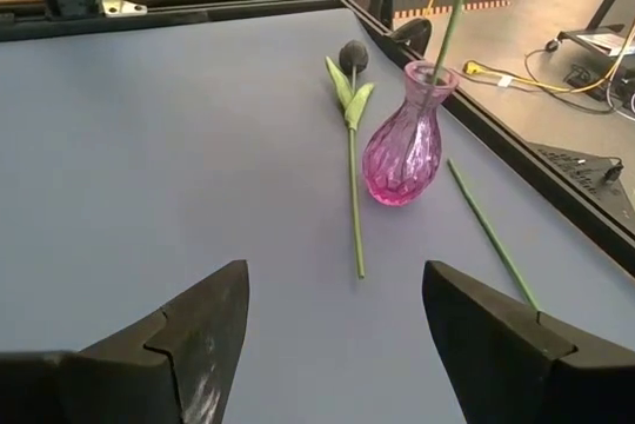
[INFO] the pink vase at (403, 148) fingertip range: 19.7 cm
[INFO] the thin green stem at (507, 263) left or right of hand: right
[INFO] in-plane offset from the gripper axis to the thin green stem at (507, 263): right by 14.8 cm, then down by 8.3 cm
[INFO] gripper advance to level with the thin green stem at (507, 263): 16.6 cm
